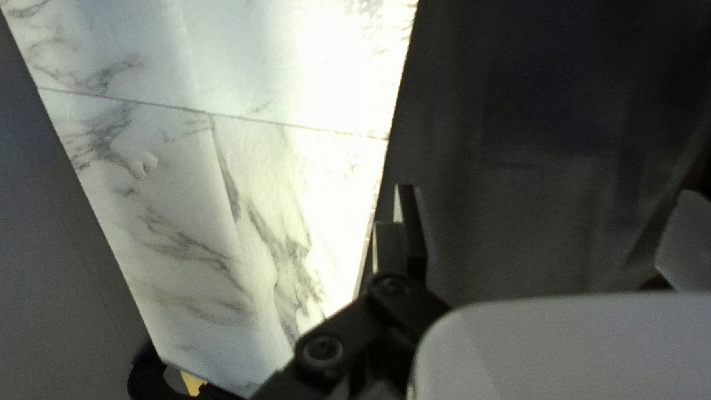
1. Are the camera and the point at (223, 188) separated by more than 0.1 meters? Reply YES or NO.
YES
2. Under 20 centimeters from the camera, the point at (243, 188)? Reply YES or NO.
NO
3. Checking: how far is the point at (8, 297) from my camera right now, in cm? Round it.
It's 36 centimeters away.
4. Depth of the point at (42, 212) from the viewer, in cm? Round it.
37 centimeters.
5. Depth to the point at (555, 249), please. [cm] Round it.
That's 20 centimeters.
